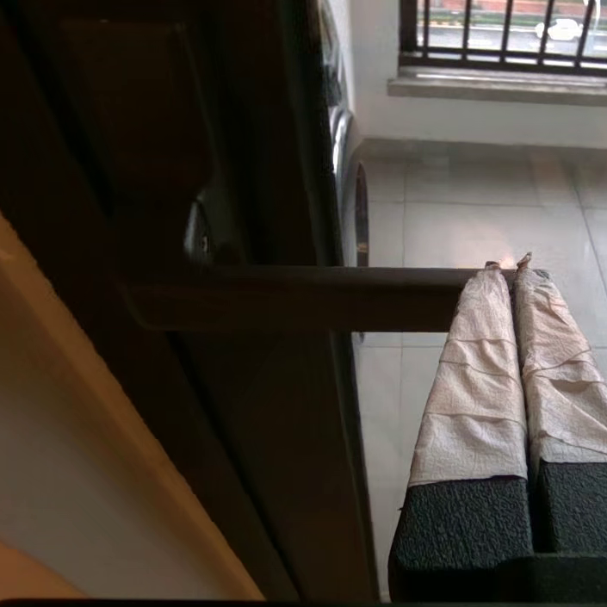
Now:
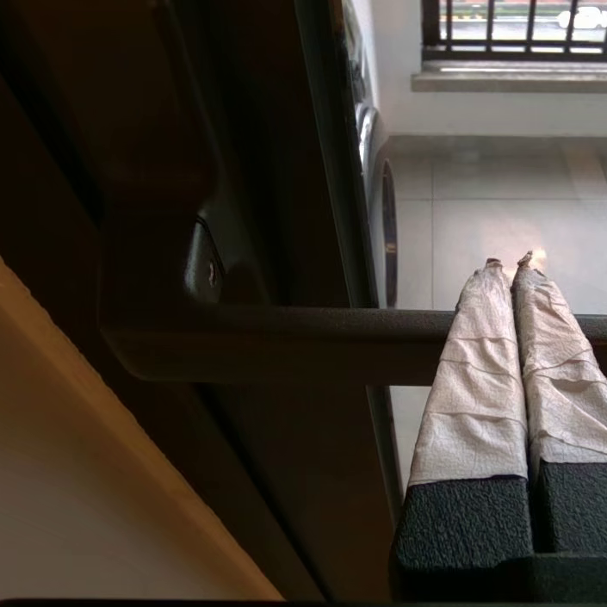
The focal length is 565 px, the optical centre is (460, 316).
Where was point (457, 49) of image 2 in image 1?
[433, 56]
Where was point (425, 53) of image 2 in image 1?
[402, 59]
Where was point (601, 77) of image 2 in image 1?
[572, 90]
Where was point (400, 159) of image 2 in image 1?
[374, 162]
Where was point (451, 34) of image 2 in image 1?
[428, 41]
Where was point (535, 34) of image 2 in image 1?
[510, 45]
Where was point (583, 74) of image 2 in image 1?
[555, 86]
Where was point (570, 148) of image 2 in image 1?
[540, 157]
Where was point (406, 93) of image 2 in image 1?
[382, 97]
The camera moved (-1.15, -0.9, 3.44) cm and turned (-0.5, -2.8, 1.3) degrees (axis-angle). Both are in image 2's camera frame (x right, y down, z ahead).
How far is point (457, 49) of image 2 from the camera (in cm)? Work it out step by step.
Same point in image 1: (433, 56)
Lens distortion: small
With the camera's turn undone = (433, 56) rotated by (0.5, 2.8, -1.3) degrees = (455, 51)
Shift in x = 455 - 457 = -2 px, too small to triangulate
Depth ≈ 189.2 cm
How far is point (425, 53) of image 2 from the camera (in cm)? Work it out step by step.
Same point in image 1: (402, 59)
Lens distortion: small
With the camera's turn undone = (402, 59) rotated by (0.5, 2.8, -1.3) degrees = (424, 55)
Shift in y = 55 - 53 = 2 px, too small to triangulate
Depth ≈ 188.4 cm
